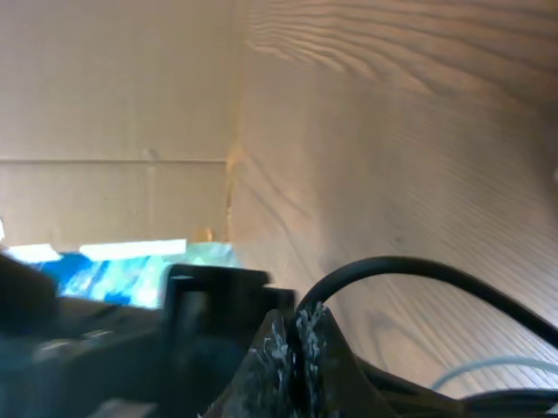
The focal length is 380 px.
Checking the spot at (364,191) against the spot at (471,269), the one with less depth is the spot at (471,269).
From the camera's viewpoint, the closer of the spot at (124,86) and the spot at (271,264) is the spot at (271,264).
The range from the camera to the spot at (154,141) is 0.80 meters.
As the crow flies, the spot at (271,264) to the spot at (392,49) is 0.41 meters.
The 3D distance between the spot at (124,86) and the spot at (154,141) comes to 0.12 meters.
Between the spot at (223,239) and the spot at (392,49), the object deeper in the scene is the spot at (223,239).
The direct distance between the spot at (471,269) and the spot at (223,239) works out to 0.76 meters.
